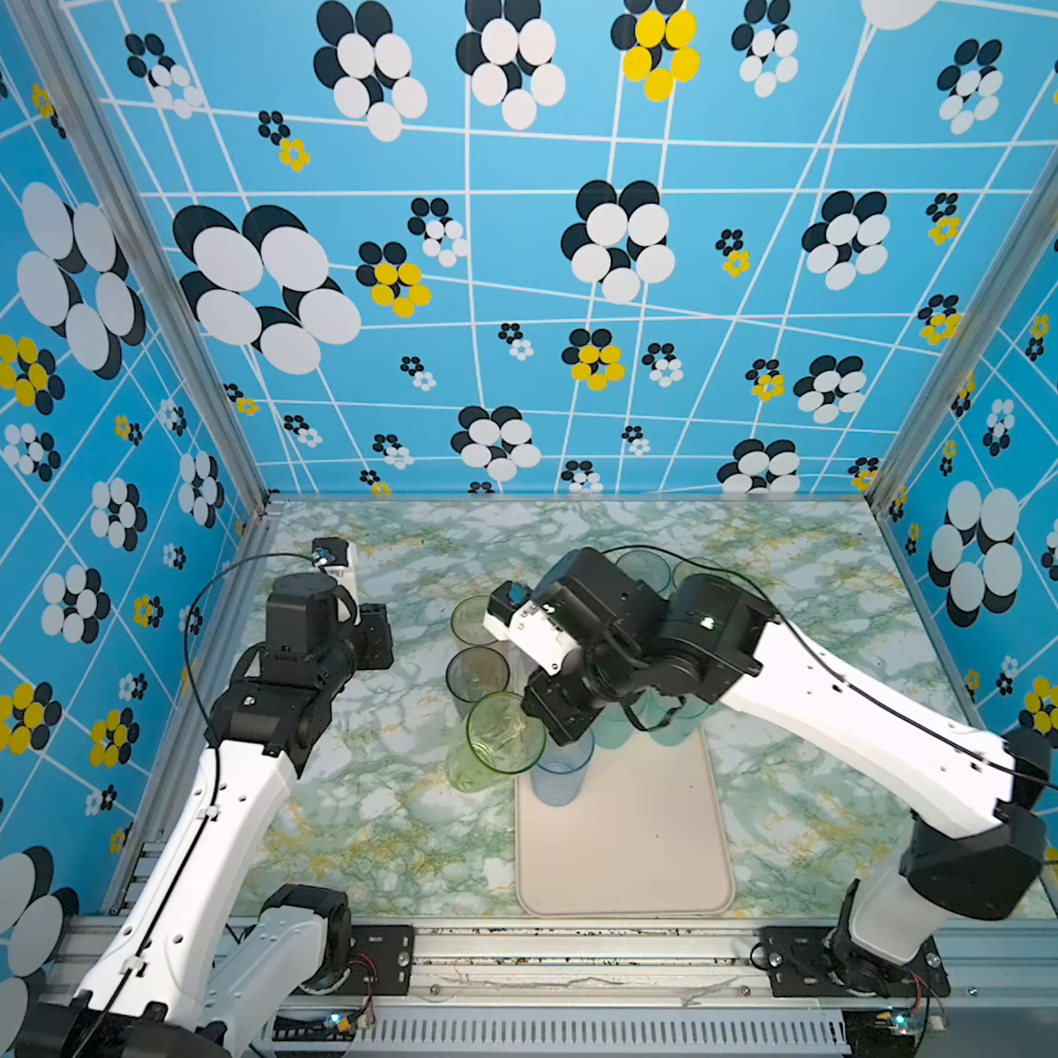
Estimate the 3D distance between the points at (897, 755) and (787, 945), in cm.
46.5
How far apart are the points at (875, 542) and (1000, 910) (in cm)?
82.1
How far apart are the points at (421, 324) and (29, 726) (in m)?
0.727
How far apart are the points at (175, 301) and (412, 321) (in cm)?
33.8
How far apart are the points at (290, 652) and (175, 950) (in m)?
0.228
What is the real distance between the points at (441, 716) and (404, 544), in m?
0.346
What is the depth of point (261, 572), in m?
1.135
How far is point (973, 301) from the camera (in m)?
0.959
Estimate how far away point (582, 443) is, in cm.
118.7
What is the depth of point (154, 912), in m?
0.421
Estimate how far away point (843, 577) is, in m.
1.102
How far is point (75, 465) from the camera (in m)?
0.788
